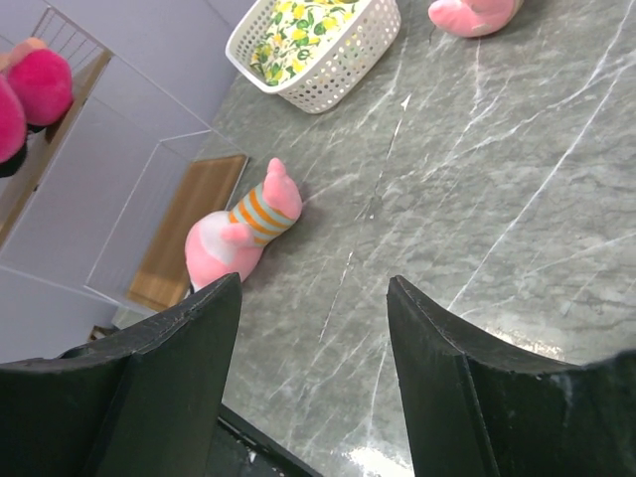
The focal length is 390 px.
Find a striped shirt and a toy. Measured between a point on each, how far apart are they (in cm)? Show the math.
Striped shirt: pixel (268, 223), depth: about 46.4 cm
Toy: pixel (226, 242), depth: about 46.0 cm
Offset across the image: about 5.5 cm
Depth offset = 46.4 - 46.0 = 0.4 cm
Distance = sqrt(offset across the image^2 + depth offset^2) = sqrt(5.5^2 + 0.4^2) = 5.5 cm
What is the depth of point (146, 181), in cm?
74.4
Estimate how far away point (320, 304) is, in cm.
43.1
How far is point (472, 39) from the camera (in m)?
0.46
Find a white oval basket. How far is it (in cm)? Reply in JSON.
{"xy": [348, 59], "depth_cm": 52.0}
